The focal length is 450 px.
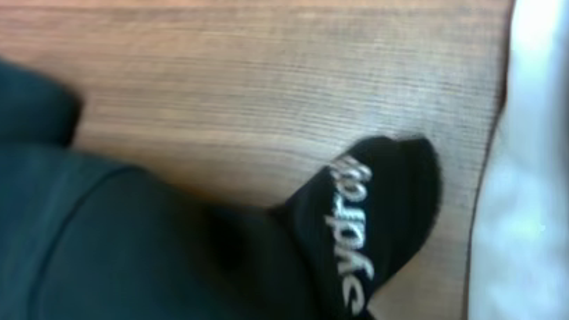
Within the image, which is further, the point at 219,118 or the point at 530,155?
the point at 219,118

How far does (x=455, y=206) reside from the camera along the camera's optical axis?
180 millimetres

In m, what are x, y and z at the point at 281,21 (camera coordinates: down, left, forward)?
(-0.063, 0.001, 0.207)

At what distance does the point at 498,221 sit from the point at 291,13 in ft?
0.413

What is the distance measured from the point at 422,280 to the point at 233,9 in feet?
0.485

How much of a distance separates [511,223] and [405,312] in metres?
0.057

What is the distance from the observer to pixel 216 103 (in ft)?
0.695

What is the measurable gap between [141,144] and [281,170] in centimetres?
7.0

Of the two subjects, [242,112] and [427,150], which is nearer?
[427,150]

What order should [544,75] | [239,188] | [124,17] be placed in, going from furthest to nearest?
[124,17] > [239,188] > [544,75]

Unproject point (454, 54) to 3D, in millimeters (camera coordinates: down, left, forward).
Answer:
(-44, -72, 185)

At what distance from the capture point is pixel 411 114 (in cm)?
18.7

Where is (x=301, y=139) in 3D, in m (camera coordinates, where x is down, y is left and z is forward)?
(-0.009, -0.008, 0.200)

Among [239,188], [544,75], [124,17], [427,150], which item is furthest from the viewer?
[124,17]

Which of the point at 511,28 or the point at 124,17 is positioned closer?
the point at 511,28

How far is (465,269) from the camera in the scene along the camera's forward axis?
177mm

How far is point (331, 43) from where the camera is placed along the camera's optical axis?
0.655ft

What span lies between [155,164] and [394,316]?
5.02 inches

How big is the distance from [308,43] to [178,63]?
63 mm

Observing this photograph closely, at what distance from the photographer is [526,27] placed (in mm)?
161

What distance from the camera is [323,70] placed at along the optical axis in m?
0.200

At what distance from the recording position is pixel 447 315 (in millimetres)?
177

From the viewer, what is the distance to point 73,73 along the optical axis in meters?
0.234
